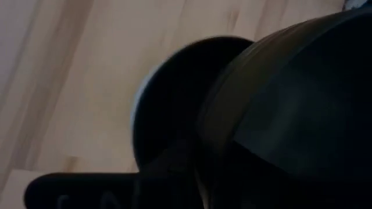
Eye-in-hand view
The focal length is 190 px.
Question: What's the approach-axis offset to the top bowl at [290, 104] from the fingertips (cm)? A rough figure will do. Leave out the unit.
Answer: 3

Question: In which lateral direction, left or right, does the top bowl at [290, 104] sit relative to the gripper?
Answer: right

